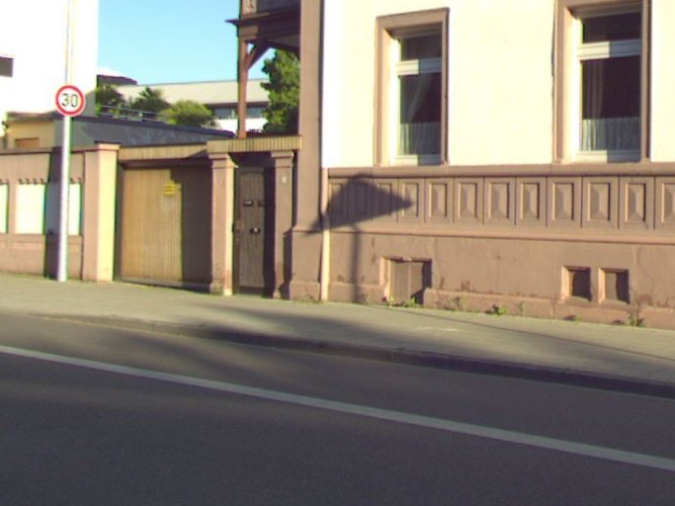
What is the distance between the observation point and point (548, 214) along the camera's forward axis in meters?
12.6

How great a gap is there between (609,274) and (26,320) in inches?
326

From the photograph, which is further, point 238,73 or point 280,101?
point 280,101

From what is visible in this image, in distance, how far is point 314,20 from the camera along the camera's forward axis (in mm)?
15412

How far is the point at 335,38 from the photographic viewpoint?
1514 centimetres

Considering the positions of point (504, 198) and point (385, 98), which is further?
point (385, 98)

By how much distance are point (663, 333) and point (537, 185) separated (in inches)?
104

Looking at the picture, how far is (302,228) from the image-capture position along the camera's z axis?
615 inches

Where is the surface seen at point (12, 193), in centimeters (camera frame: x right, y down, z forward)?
(-663, -126, 2172)

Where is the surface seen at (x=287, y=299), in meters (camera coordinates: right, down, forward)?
(-0.75, 0.70, 15.89)

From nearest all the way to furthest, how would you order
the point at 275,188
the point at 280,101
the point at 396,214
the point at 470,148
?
the point at 470,148 → the point at 396,214 → the point at 275,188 → the point at 280,101

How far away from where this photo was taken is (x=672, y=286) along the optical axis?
1130cm

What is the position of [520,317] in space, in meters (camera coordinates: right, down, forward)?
(2.40, 0.83, 12.79)

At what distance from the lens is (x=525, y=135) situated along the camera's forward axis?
41.9 ft

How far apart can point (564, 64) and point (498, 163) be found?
1572 millimetres

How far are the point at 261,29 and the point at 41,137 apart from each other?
22138 millimetres

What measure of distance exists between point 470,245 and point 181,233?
6.91 metres

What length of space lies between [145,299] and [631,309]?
28.8 feet

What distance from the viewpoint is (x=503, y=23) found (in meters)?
13.0

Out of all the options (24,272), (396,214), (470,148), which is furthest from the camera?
(24,272)

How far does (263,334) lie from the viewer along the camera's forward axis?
1203 cm

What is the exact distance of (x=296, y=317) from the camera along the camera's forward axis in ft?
44.0

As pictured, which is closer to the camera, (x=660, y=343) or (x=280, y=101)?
(x=660, y=343)
